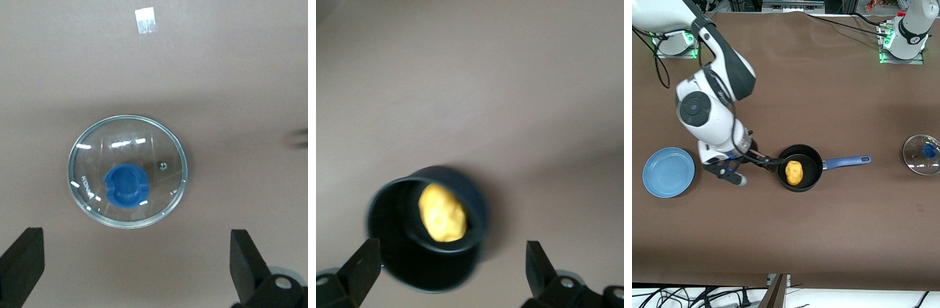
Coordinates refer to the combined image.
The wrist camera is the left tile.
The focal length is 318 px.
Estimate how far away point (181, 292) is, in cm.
49.8
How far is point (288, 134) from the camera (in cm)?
45.4
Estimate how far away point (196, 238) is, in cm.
48.1
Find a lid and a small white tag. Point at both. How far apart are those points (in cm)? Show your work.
Lid: pixel (156, 153), depth ~ 44.8 cm
Small white tag: pixel (147, 19), depth ~ 41.4 cm
Difference across the image ~ 17.9 cm
Depth difference = 44.8 - 41.4 = 3.4 cm
Straight-line distance = sqrt(difference across the image**2 + depth difference**2) = sqrt(17.9**2 + 3.4**2) = 18.2 cm
